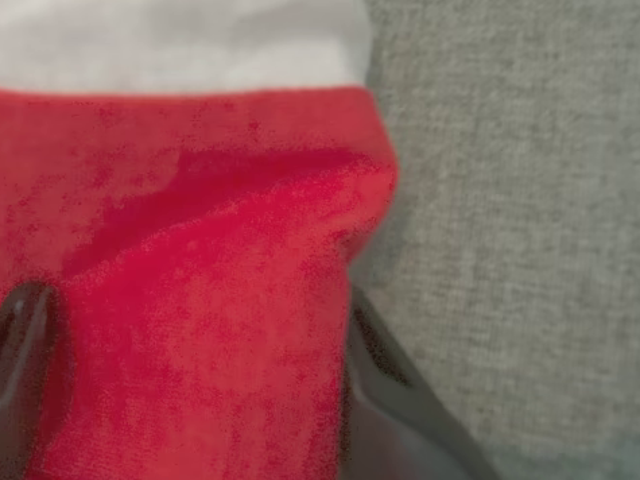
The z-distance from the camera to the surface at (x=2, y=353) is 0.08 m.
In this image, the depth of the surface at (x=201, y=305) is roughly 0.09 m.
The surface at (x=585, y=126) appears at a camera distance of 0.10 m.
